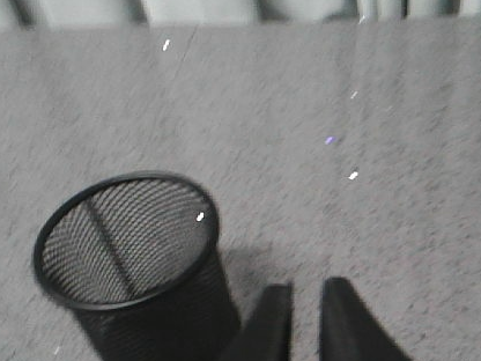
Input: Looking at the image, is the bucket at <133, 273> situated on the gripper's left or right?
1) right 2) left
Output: 2) left
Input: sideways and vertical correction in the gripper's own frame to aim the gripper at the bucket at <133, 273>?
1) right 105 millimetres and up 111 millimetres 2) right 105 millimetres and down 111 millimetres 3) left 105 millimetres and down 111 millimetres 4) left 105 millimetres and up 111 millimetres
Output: 3) left 105 millimetres and down 111 millimetres
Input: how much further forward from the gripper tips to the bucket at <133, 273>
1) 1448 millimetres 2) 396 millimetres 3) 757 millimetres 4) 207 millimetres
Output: 4) 207 millimetres
